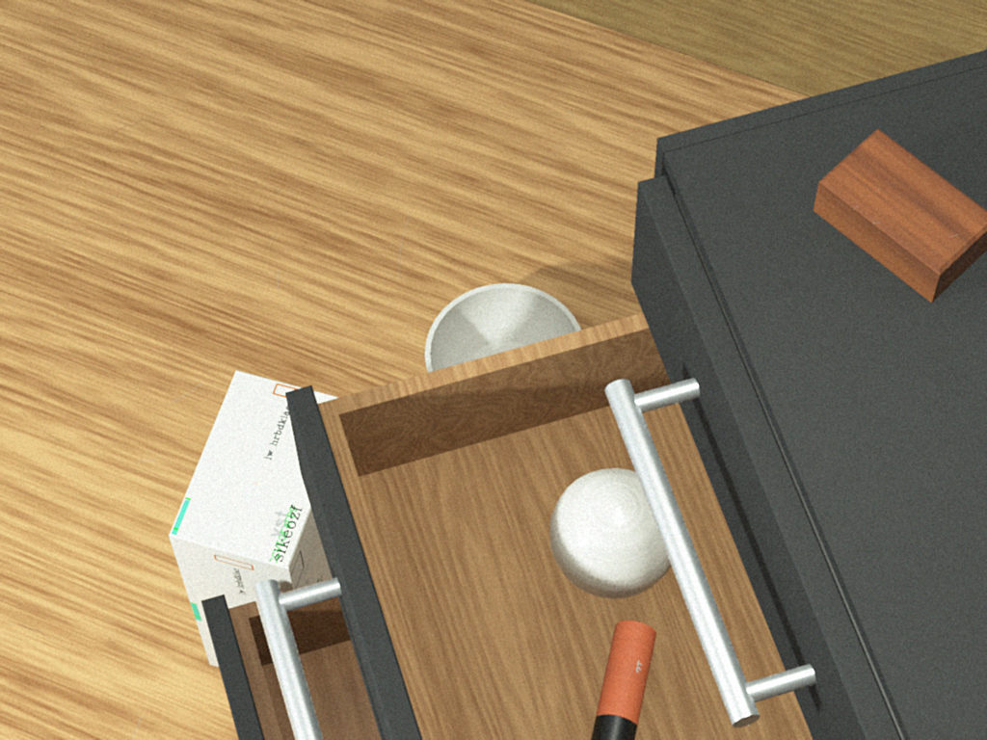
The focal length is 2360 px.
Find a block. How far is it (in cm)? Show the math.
Position in the image: (903, 215)
Edge pixels: (839, 163), (970, 265)
Size in pixels = sqrt((970 - 839)^2 + (265 - 163)^2) = 166 px
Real size ≈ 6.3 cm
Depth = focal length * real size / size in pixels = 2360 * 6.3 / 166 = 89.6 cm
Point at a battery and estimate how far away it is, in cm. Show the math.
Position in the image: (625, 681)
Edge pixels: (603, 678), (645, 686)
Size in pixels = sqrt((645 - 603)^2 + (686 - 678)^2) = 43 px
Real size ≈ 1.8 cm
Depth = focal length * real size / size in pixels = 2360 * 1.8 / 43 = 98.8 cm
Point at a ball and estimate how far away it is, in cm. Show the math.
Position in the image: (607, 536)
Edge pixels: (580, 477), (626, 598)
Size in pixels = sqrt((626 - 580)^2 + (598 - 477)^2) = 129 px
Real size ≈ 5.5 cm
Depth = focal length * real size / size in pixels = 2360 * 5.5 / 129 = 100.6 cm
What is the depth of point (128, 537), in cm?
137.0
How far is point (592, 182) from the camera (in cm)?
148.4
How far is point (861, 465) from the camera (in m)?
0.873
